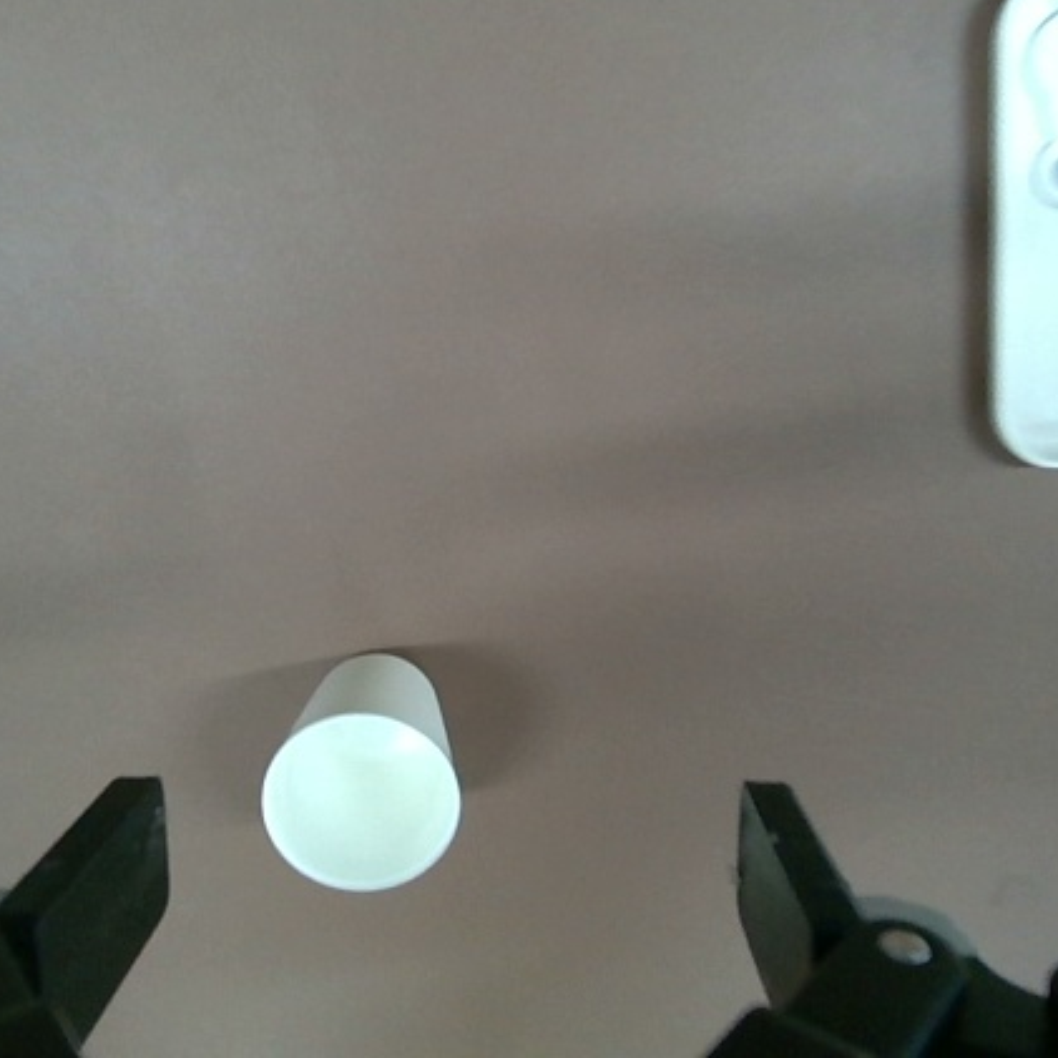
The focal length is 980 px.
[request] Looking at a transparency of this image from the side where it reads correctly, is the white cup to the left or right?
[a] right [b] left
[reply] [b] left
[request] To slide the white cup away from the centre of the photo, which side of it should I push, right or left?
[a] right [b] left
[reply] [a] right
